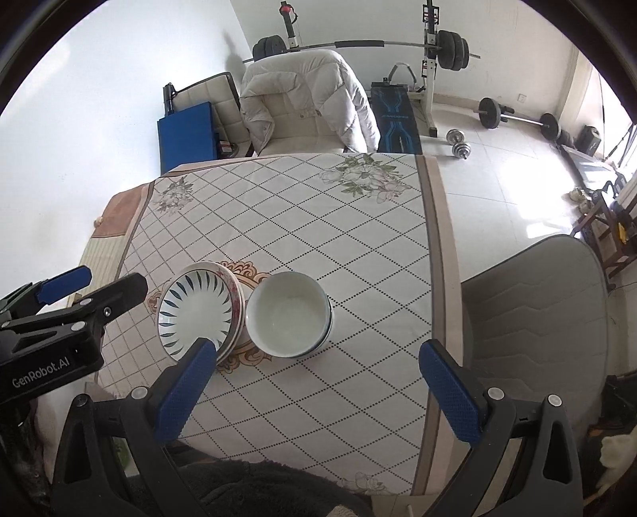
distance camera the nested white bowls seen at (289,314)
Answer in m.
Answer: 0.37 meters.
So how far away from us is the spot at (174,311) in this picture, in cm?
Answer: 43 centimeters.
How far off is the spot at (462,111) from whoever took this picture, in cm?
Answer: 160 centimeters.
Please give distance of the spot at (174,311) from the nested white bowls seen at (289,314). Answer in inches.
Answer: 10 inches.
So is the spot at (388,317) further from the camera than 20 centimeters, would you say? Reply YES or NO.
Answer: YES.
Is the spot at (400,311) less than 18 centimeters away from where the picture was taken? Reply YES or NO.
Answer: NO.
